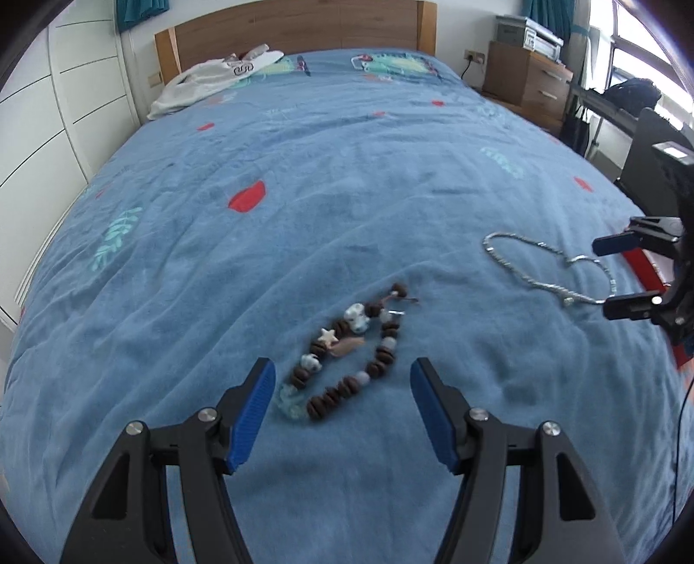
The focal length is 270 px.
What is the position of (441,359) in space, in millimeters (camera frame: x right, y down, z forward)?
(56, 39, 143)

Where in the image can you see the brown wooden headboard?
[295, 26]

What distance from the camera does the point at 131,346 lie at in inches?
5.60

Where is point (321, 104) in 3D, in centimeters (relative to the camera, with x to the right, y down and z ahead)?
(-4.8, -39.6, 45.9)

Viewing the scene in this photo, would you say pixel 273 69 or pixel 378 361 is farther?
pixel 273 69

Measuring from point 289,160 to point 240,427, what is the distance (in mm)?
287

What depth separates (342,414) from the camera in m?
0.127

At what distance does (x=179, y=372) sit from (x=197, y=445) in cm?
9.6

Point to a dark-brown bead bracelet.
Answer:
(347, 352)

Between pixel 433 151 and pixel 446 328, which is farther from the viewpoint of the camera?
pixel 433 151

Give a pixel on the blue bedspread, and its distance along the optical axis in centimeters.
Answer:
(347, 173), 25.4 centimeters

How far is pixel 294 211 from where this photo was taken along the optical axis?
8.42 inches

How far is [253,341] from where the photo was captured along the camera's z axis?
14.7 centimetres

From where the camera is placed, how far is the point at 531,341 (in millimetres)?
145

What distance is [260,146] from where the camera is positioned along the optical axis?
1.029 ft

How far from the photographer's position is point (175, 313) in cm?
15.6

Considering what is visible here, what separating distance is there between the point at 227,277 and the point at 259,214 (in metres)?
0.070

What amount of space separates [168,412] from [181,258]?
4.89 inches

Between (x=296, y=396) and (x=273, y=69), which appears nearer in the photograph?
(x=296, y=396)

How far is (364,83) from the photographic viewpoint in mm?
631
